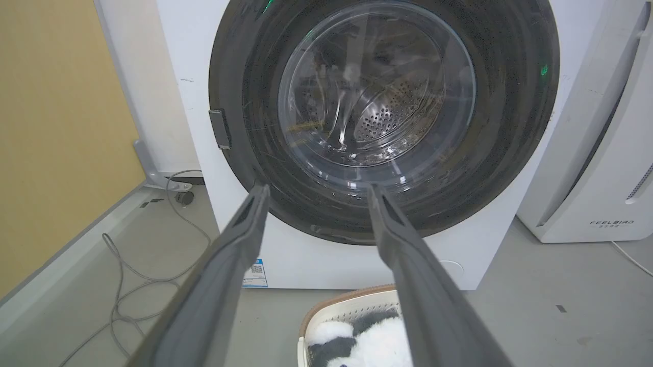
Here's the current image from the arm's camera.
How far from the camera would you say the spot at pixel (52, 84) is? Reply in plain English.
The camera is separated from the spot at pixel (52, 84) by 648 mm.
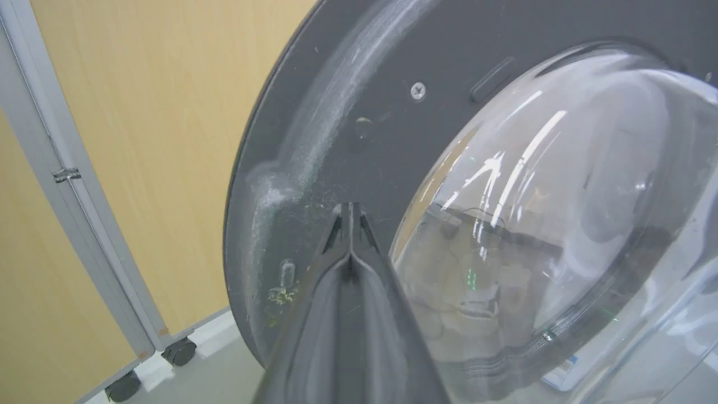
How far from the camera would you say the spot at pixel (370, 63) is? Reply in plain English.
The camera is separated from the spot at pixel (370, 63) by 107 mm.
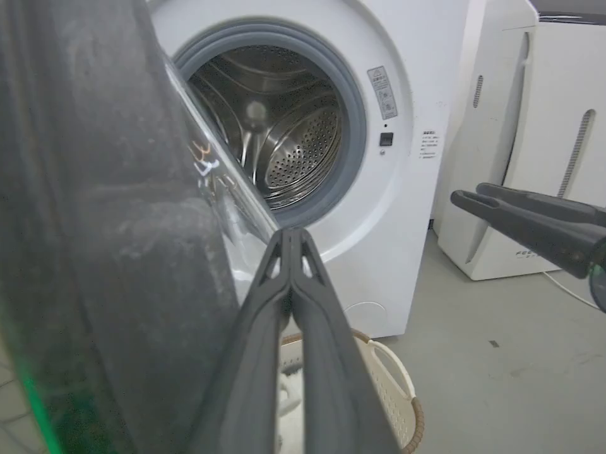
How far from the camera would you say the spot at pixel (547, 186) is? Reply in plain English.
The camera is separated from the spot at pixel (547, 186) by 760 mm.
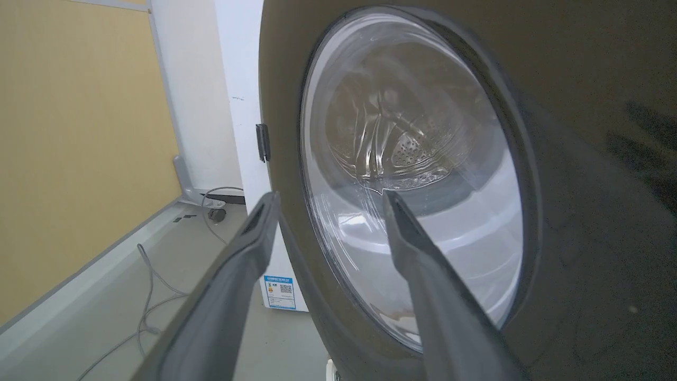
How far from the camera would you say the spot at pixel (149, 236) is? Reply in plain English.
The camera is separated from the spot at pixel (149, 236) by 962 mm.
